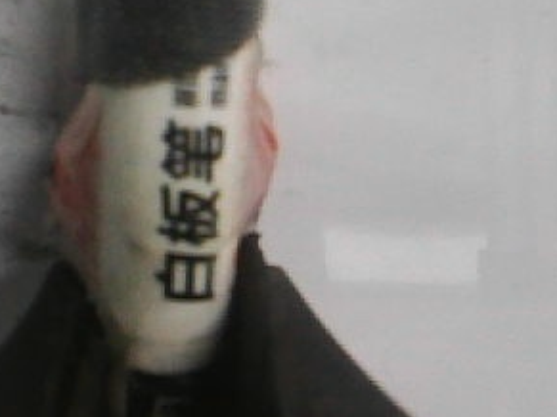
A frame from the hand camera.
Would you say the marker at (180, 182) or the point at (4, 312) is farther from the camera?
The point at (4, 312).

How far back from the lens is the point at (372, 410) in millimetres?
93 millimetres.

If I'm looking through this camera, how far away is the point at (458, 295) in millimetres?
152 millimetres.

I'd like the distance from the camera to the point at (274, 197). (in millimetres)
136 millimetres.

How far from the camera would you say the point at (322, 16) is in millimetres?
121 millimetres.

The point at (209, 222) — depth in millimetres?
102 millimetres.

